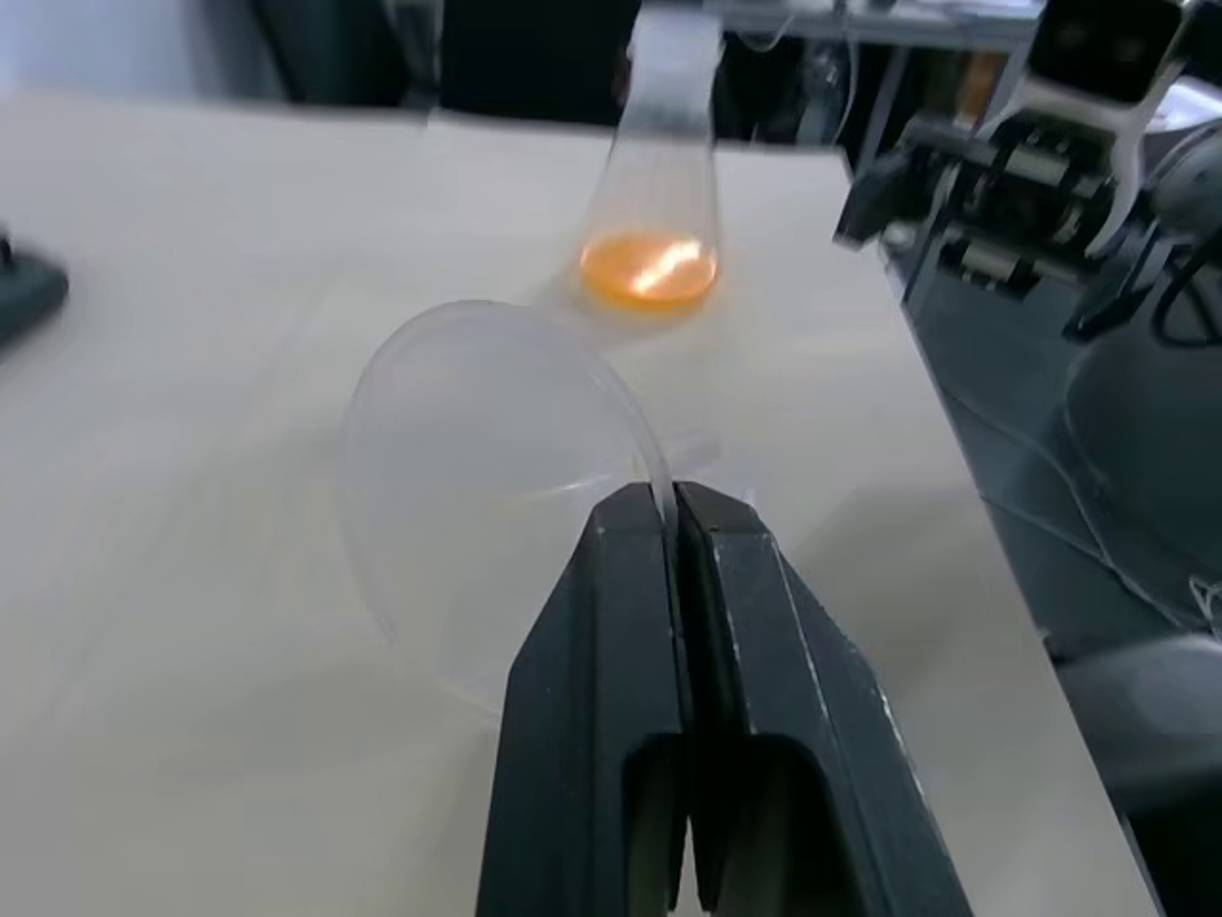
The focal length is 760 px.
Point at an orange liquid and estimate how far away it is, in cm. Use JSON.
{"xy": [634, 268], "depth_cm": 50.3}
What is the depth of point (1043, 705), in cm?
30.5
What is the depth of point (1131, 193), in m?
0.268
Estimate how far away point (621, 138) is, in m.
0.487
